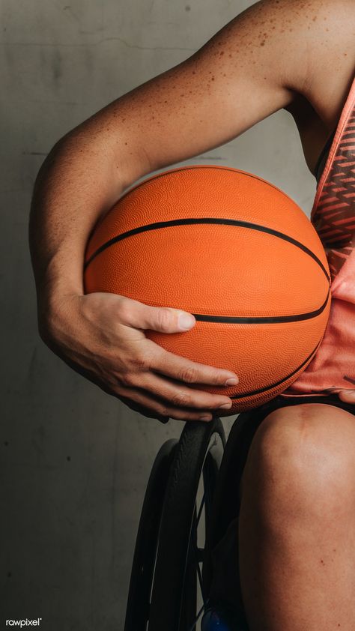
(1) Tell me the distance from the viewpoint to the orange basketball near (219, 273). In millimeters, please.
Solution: Its depth is about 861 millimeters.
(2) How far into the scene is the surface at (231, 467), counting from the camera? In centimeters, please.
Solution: It's about 104.1 centimeters away.
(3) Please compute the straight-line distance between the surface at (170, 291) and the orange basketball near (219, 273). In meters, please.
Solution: Looks like 0.049 meters.
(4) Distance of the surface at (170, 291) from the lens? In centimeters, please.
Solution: That's 86.5 centimeters.
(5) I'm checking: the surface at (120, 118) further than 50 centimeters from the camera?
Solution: Yes.
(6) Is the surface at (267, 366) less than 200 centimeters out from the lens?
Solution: Yes.
